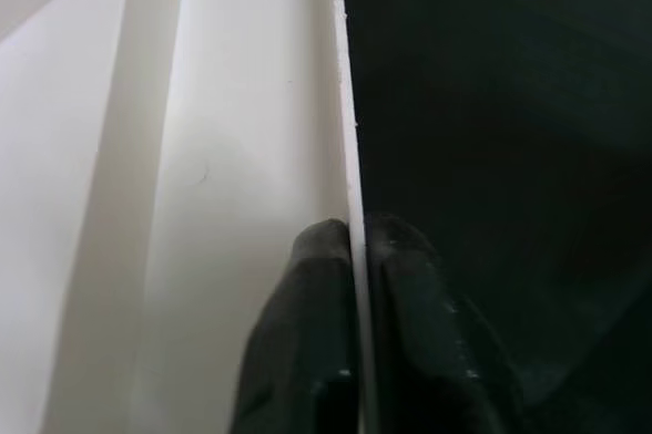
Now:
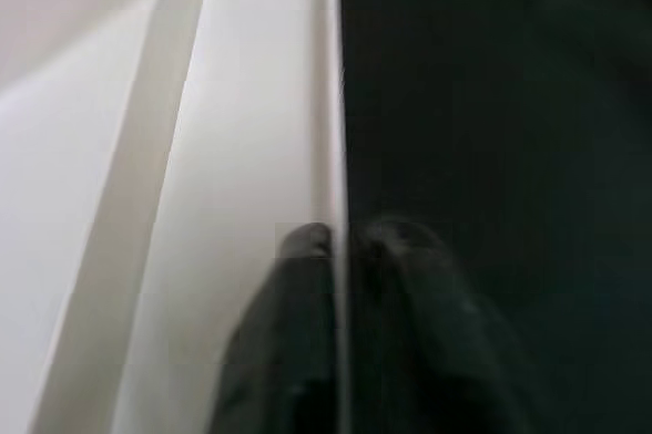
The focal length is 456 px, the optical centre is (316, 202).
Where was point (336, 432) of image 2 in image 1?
on the gripper
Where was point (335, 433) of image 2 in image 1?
on the gripper
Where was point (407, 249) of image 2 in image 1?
on the gripper
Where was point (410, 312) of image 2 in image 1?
on the gripper
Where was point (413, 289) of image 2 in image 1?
on the gripper
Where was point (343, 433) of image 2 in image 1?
on the gripper
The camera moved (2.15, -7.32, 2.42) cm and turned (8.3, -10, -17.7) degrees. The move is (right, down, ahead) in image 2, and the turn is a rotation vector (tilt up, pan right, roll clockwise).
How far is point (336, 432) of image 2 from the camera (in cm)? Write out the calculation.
Match in image 1: it moves with the camera, so can't triangulate
Depth ≈ 6.6 cm
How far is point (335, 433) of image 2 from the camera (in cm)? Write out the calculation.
Match in image 1: it moves with the camera, so can't triangulate
Depth ≈ 6.6 cm
